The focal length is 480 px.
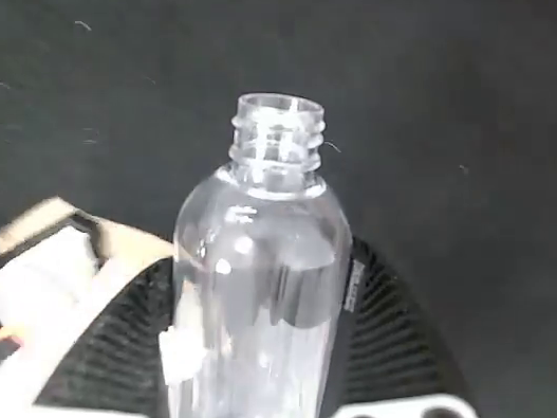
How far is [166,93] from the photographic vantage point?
0.187 m

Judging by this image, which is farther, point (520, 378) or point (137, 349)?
point (520, 378)

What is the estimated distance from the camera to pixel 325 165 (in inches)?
7.83

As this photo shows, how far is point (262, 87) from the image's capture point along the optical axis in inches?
7.19

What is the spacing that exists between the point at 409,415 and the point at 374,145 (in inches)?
5.07

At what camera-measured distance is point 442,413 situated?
7.9 centimetres

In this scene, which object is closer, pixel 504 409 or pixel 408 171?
pixel 408 171

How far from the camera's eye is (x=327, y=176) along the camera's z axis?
201 millimetres

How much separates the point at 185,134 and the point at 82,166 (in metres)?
0.050

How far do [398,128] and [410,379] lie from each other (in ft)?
0.389

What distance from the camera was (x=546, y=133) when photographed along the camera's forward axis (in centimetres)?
18.1

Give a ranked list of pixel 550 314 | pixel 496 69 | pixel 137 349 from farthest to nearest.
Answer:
pixel 550 314 > pixel 496 69 > pixel 137 349

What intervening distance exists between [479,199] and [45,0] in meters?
0.181

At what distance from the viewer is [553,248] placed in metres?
0.207

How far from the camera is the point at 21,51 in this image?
7.08 inches

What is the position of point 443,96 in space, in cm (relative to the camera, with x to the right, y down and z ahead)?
(6.1, -4.1, 17.8)

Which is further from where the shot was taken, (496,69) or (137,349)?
(496,69)

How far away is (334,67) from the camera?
0.578 ft

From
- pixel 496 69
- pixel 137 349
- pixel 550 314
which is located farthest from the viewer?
pixel 550 314

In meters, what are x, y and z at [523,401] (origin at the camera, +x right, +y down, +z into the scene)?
(0.129, 0.101, 0.257)

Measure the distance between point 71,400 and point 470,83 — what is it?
0.160 meters

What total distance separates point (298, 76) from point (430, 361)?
11.9 cm

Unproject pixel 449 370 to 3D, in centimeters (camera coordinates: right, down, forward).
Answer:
(3.1, 3.0, 8.9)
